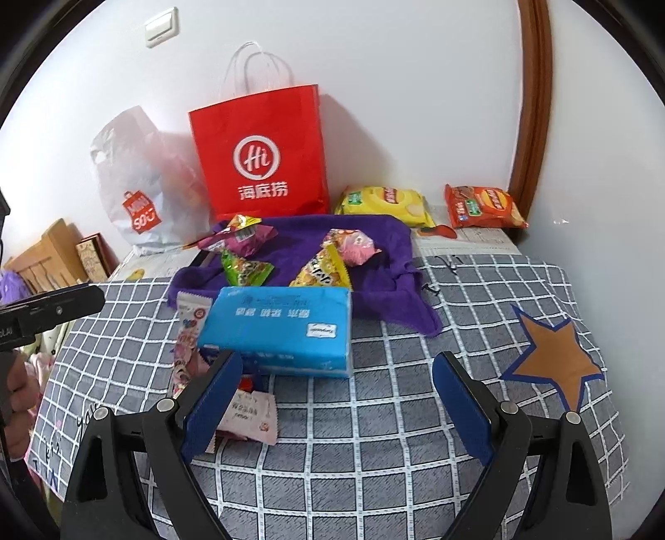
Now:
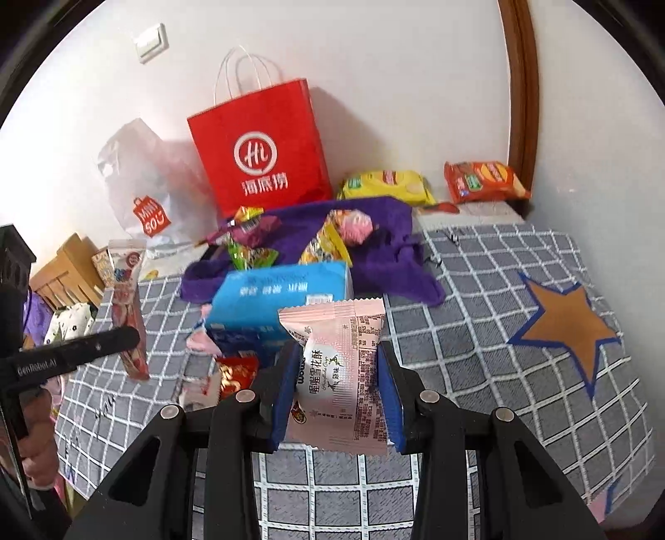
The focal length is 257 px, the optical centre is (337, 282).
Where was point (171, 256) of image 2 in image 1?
[158, 255]
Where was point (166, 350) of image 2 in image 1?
[152, 361]
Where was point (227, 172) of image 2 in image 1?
[225, 174]
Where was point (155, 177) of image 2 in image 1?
[149, 171]
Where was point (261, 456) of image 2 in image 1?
[257, 482]
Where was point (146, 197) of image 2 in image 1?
[137, 191]
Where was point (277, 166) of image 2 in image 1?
[278, 173]
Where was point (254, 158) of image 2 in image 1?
[255, 162]
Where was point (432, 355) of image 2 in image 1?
[428, 387]
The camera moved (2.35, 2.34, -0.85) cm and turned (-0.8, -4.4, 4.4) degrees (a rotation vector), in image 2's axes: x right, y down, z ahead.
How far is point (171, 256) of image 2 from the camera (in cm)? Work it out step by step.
Match in image 1: (158, 255)
Lens distortion: too large to triangulate
Depth by eye ≈ 50.4 cm
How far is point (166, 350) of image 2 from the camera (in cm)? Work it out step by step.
Match in image 1: (152, 361)
Lens distortion: too large to triangulate
Depth by eye ≈ 29.5 cm
